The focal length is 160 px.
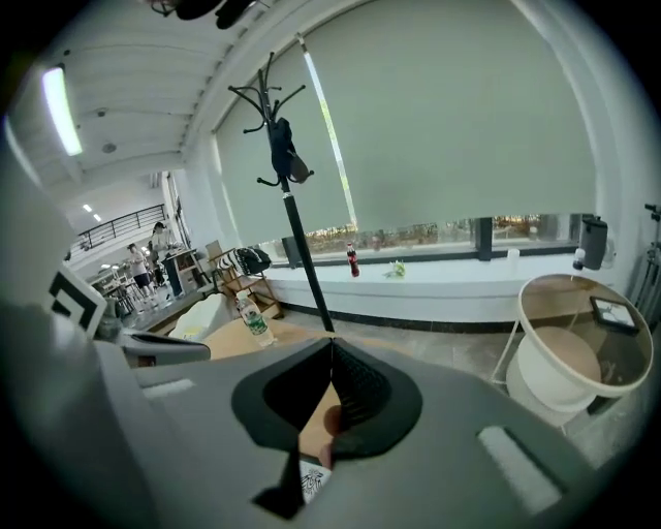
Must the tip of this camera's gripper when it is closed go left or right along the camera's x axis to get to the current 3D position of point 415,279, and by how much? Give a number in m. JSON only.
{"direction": "right", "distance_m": 0.476}

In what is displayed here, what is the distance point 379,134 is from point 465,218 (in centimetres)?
68.3

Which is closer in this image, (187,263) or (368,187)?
(368,187)

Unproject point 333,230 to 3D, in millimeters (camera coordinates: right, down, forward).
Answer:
(5, -288, 1361)

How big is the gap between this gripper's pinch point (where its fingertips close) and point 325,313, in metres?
0.74

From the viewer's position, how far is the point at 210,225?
2003 mm

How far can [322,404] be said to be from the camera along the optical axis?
0.29m

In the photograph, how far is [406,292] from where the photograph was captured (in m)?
0.84

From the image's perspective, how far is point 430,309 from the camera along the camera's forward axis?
808 mm

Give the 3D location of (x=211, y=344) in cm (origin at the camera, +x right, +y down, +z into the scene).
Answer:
(-57.2, 38.3, 57.9)

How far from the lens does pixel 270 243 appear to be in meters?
1.88

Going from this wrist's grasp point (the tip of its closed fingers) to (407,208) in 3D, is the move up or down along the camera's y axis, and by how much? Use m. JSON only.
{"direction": "up", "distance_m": 0.379}

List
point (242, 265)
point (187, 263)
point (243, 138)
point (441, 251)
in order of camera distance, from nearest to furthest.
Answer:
point (441, 251)
point (242, 265)
point (243, 138)
point (187, 263)

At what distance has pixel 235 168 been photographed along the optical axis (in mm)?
1515

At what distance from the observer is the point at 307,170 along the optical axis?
0.68 meters

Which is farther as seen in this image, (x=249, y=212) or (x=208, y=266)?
(x=208, y=266)

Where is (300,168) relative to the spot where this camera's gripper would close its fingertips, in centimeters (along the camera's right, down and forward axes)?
(-14.1, -48.4, 53.5)

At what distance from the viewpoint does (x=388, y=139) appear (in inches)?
28.98

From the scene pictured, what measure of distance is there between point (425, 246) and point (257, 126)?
72.32 inches

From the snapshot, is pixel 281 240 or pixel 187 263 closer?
pixel 281 240

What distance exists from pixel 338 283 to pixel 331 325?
1.057 ft

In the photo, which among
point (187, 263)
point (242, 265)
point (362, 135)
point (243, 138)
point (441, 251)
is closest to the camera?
point (362, 135)

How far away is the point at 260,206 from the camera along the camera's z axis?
1.49 m

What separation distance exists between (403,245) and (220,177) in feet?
7.91

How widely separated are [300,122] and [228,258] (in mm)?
1214

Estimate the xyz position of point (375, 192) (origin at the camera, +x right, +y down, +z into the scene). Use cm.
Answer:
(26.6, -43.9, 90.3)

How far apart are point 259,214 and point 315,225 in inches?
29.81
